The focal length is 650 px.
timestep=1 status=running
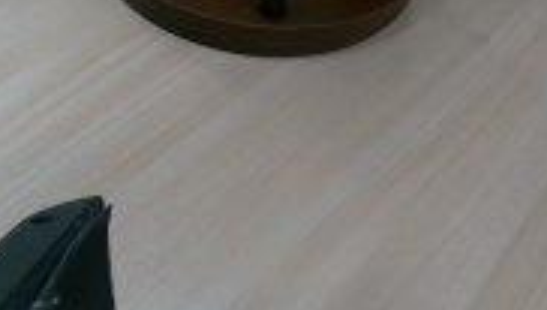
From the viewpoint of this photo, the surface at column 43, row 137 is 16.1 centimetres away.
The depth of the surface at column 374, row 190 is 16.5 centimetres.
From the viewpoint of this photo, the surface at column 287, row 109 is 18.1 centimetres away.
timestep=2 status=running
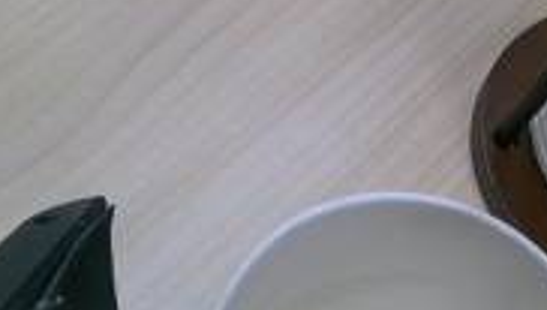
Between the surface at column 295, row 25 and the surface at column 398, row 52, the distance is 3.6 centimetres.
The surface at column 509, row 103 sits 20.5 centimetres from the camera.
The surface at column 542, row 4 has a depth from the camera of 23.6 centimetres.
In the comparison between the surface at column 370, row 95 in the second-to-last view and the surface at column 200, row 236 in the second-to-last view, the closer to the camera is the surface at column 200, row 236 in the second-to-last view.
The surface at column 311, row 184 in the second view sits 20.2 centimetres from the camera.
